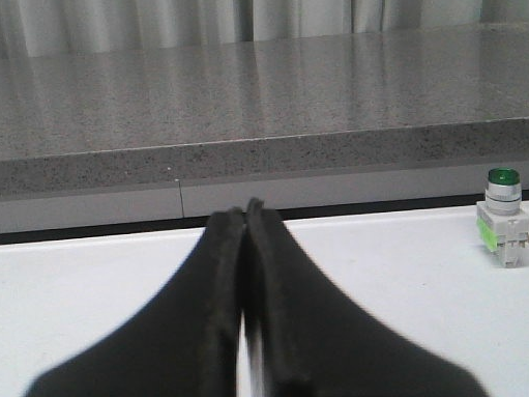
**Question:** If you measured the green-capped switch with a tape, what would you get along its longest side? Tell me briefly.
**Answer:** Maybe 3.3 inches.

